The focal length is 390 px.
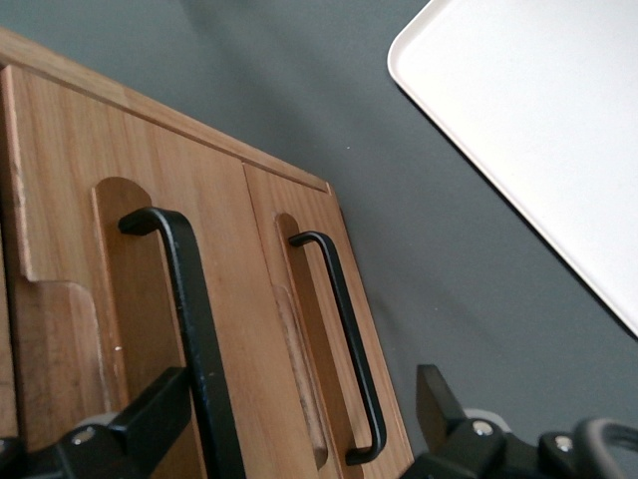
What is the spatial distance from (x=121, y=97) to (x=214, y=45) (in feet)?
1.271

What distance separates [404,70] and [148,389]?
38.3 centimetres

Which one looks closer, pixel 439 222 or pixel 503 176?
pixel 503 176

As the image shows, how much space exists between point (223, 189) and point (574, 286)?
0.300m

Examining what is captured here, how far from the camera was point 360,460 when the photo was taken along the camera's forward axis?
0.256 metres

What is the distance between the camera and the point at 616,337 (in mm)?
312

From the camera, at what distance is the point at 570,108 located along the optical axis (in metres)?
0.331

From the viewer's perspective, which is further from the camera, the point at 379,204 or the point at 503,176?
the point at 379,204

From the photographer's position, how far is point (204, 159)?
0.746 ft

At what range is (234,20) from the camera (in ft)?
1.654

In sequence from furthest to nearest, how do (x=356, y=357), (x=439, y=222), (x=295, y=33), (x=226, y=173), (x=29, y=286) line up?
(x=295, y=33) > (x=439, y=222) > (x=356, y=357) > (x=226, y=173) > (x=29, y=286)

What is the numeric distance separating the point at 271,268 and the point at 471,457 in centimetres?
18.1

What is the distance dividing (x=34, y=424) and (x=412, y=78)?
0.399 metres

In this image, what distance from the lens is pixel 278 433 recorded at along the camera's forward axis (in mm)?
205

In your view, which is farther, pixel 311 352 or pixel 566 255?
pixel 566 255

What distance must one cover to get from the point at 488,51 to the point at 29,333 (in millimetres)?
406

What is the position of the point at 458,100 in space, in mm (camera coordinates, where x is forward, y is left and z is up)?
(373, -131, 136)

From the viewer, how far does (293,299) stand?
0.859ft

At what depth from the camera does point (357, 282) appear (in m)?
0.390

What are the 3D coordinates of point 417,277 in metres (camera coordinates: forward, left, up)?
(0.386, -0.094, -0.038)

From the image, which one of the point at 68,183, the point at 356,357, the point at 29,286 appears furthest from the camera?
the point at 356,357

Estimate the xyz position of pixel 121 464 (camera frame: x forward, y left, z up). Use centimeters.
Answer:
(8.0, 4.3, -4.7)

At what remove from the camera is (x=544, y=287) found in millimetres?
336
